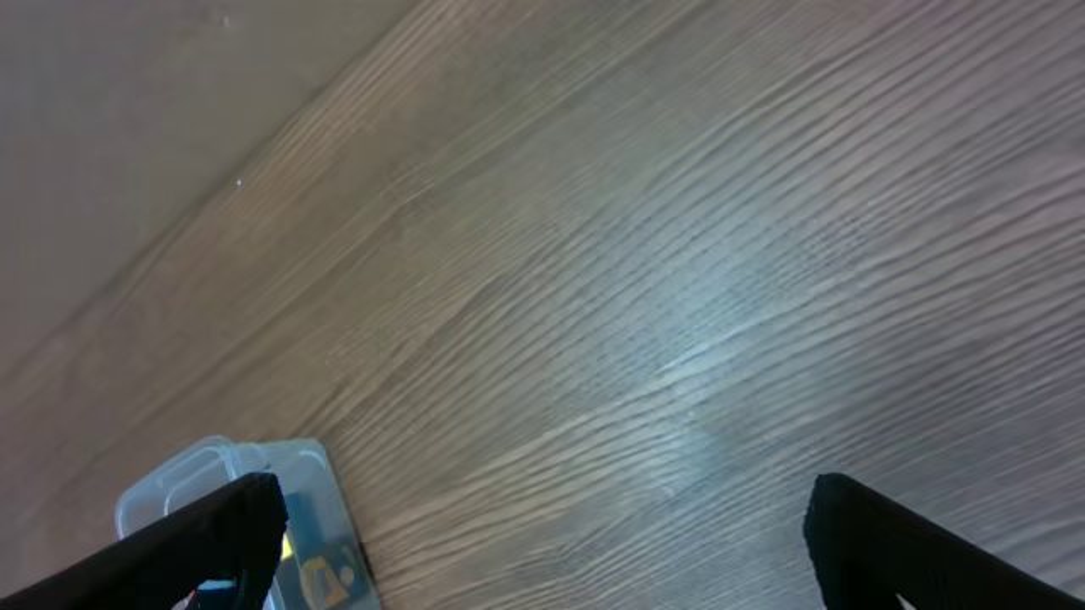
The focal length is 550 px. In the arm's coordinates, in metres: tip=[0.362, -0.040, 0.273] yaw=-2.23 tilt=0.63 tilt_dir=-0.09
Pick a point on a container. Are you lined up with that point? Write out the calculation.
Container: at (322, 575)
Where the gripper would land, going straight down: (699, 395)
Gap right in the picture ≈ -0.265 m
Gap up in the picture ≈ -0.138 m
Picture right, in the arm's axes = (cos(yaw), sin(yaw)) = (cos(-2.23), sin(-2.23)) = (-0.612, -0.790)
Picture up, in the arm's axes = (-sin(yaw), cos(yaw)) = (0.790, -0.612)
Move = gap right · picture right + gap up · picture up = -0.265 · (-0.612, -0.790) + (-0.138) · (0.790, -0.612) = (0.053, 0.294) m
Goal = tip + move = (0.362, -0.040) + (0.053, 0.294) = (0.415, 0.254) m
Length of the move = √(0.053² + 0.294²) = 0.299 m
Lined up (within 0.02 m)? 0.299 ≥ 0.02, so no
